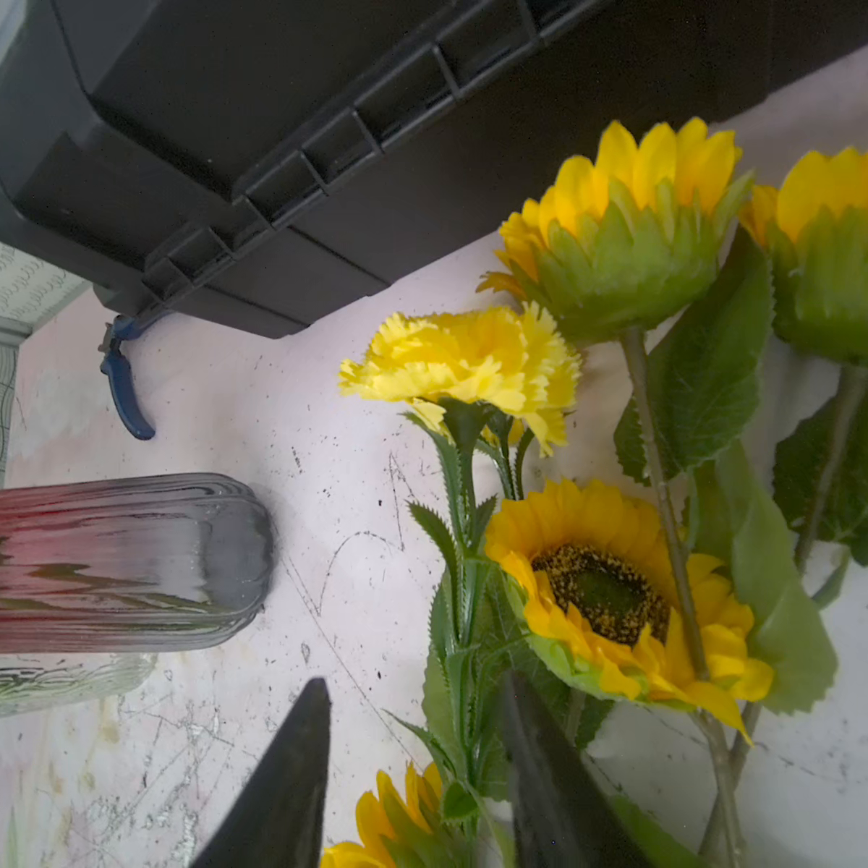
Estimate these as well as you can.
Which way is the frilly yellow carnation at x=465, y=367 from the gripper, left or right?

That's right.

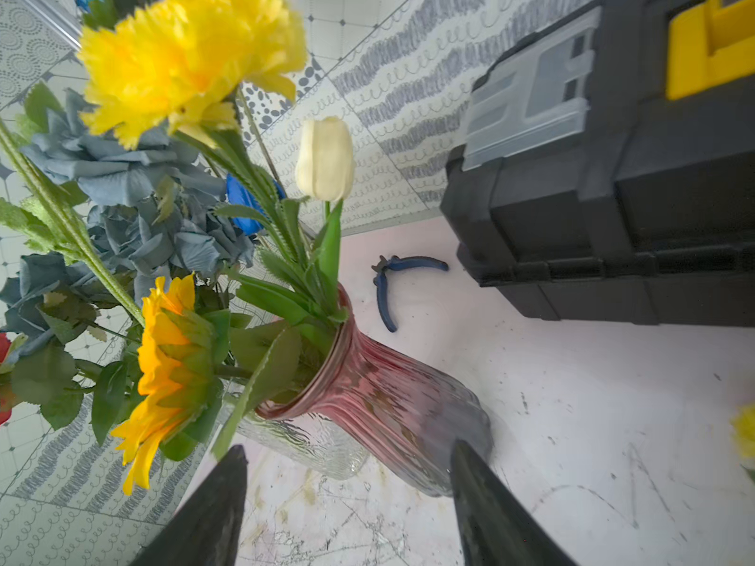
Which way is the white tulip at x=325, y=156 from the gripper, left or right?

That's left.

